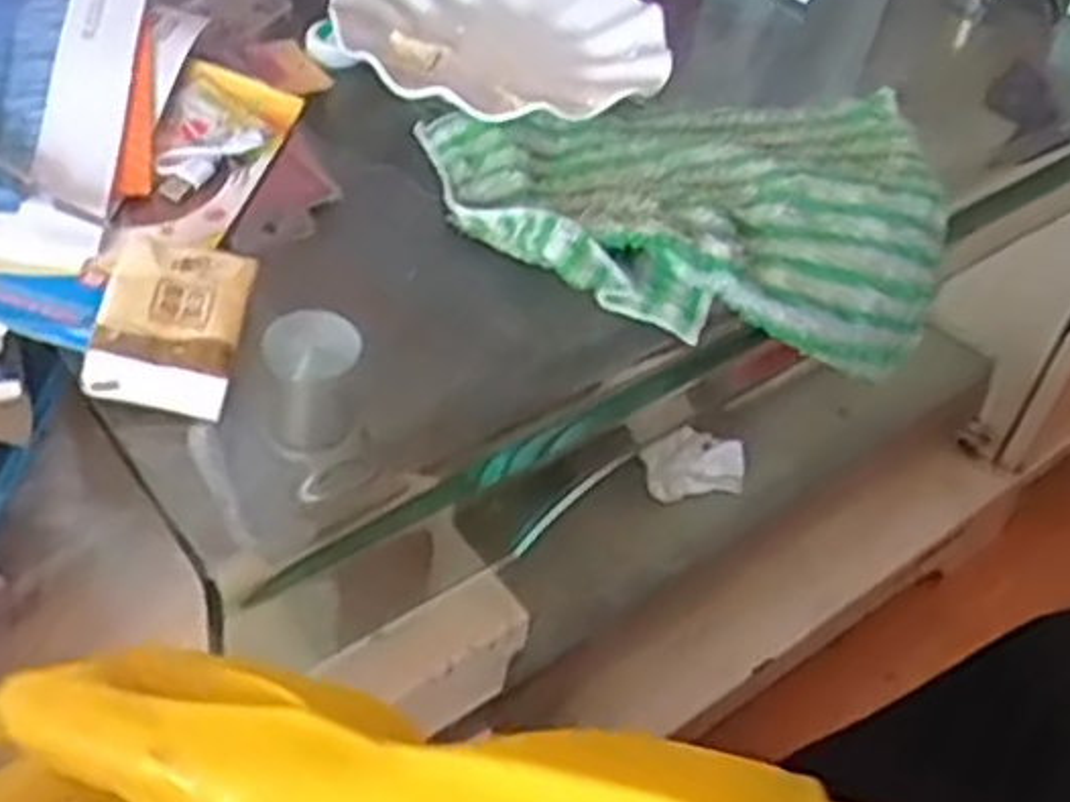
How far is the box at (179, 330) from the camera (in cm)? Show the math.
Edge pixels: (189, 247), (149, 409)
Actual size ≈ 6.6 cm
Size in pixels = √((189 - 149)² + (409 - 247)²) = 167 px
Focal length ≈ 1260 px
Distance = focal length × actual size / size in pixels = 1260 × 6.6 / 167 = 49.8 cm
